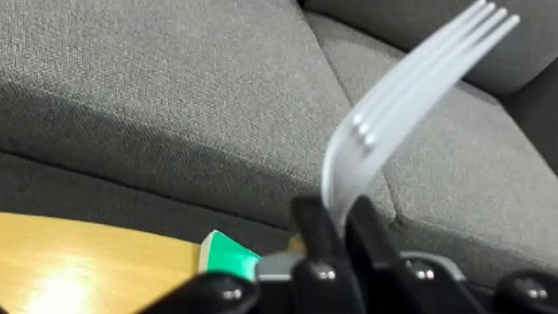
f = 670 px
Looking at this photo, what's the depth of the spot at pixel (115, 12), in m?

about 0.886 meters

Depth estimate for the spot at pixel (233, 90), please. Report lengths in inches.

about 37.0 inches

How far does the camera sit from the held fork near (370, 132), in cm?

about 16.1 centimeters

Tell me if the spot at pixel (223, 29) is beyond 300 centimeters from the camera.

no

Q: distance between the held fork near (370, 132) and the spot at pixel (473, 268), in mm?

about 1084 millimeters

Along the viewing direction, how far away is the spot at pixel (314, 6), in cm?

about 137.7 centimeters

